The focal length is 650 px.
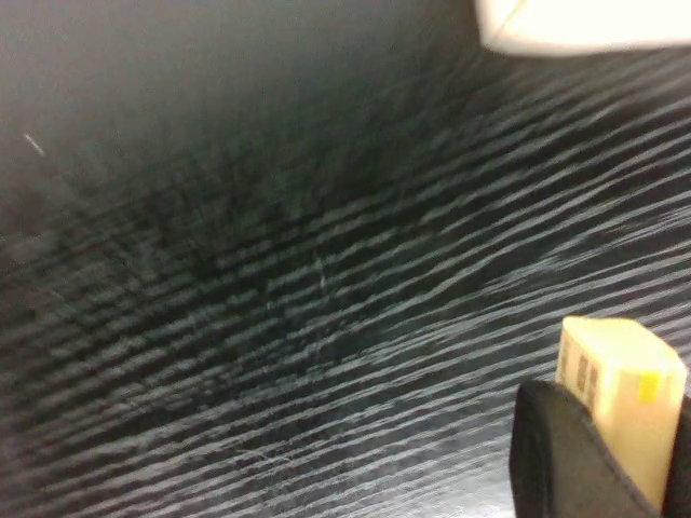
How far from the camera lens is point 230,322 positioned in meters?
0.194

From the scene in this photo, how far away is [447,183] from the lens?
0.190 m

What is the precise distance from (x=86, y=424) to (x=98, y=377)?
0.015m

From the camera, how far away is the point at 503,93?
0.188 metres

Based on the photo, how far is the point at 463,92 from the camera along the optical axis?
18.7 centimetres

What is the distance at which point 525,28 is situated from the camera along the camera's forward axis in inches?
7.36

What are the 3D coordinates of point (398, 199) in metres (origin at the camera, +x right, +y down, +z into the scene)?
(0.017, -0.020, 0.191)

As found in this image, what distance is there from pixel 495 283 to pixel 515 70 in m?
0.062

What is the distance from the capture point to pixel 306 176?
7.45 inches

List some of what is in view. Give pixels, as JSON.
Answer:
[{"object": "eraser", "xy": [620, 393]}]

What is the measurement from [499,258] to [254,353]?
0.078 m

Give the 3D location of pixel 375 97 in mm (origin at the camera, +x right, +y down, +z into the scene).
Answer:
(10, -49, 186)

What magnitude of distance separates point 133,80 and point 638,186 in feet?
0.486

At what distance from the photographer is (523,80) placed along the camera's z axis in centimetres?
18.9

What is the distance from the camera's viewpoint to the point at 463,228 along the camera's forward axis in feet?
0.630
